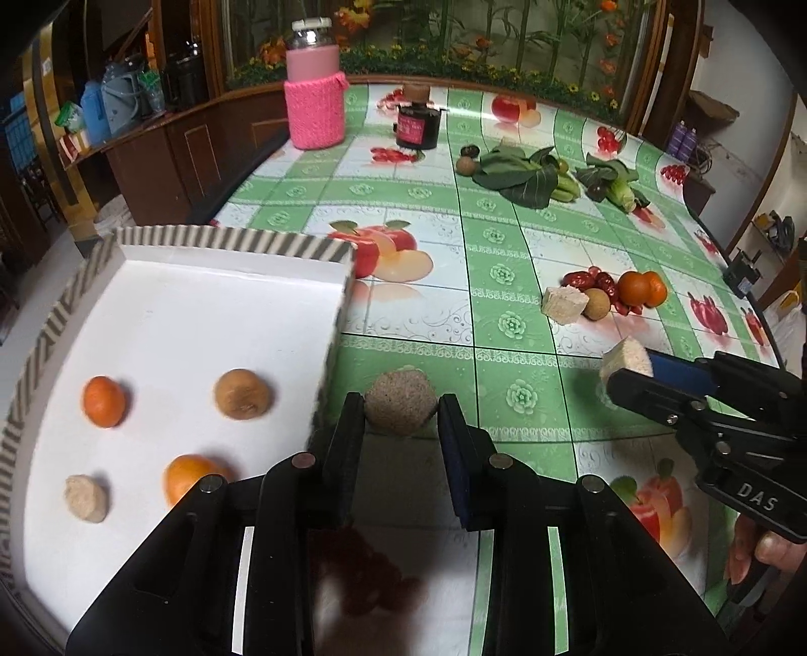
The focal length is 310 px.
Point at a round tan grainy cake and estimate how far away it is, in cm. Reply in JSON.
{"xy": [400, 407], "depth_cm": 11.6}
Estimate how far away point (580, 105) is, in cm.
91.1
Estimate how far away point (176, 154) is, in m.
0.89
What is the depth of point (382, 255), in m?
0.23
